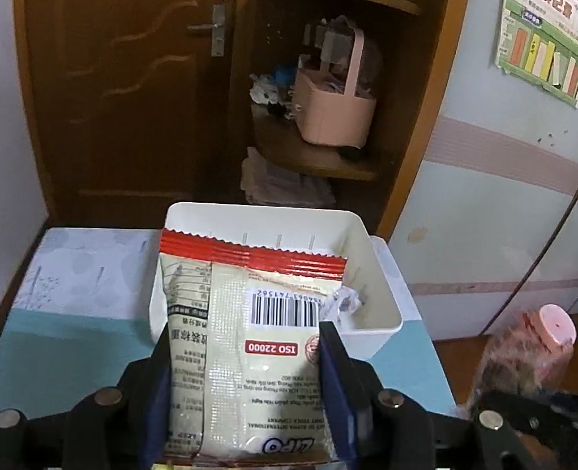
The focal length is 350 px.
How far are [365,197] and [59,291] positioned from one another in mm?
749

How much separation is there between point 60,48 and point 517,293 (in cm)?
203.8

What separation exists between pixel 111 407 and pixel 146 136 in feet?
4.543

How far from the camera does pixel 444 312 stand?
1.208 metres

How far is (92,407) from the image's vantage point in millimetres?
65

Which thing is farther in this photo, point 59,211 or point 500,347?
point 59,211

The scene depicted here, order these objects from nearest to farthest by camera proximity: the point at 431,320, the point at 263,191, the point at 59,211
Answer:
the point at 263,191 < the point at 431,320 < the point at 59,211

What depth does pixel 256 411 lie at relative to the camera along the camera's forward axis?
9.6cm

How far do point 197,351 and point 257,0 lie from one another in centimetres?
121.8

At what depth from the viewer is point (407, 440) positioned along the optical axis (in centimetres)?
6.3

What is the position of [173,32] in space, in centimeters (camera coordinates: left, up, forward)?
(38.2, 71.9, 103.0)

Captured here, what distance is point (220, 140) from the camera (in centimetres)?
134.5

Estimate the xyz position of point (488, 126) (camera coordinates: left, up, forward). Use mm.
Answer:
(-490, 260, 717)

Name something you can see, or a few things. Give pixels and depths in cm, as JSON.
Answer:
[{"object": "white bin", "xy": [382, 307], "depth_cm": 47.0}, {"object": "cream snack packet", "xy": [246, 342], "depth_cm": 10.4}, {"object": "wooden door", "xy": [133, 30], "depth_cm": 99.3}]

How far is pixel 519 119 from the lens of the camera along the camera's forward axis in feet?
2.322

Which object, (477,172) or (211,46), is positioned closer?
(477,172)

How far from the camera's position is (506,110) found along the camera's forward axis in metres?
0.690

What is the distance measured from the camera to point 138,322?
17.62 inches
